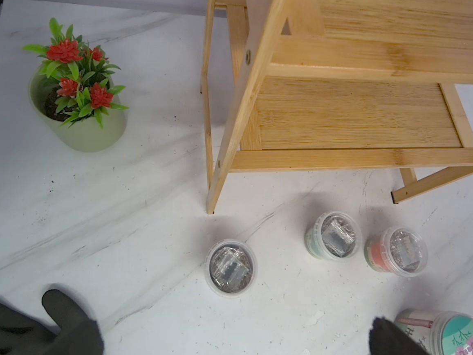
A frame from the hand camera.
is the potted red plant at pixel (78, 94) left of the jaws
yes
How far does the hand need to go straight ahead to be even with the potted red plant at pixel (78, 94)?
264 mm
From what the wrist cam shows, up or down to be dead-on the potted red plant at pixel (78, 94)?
up
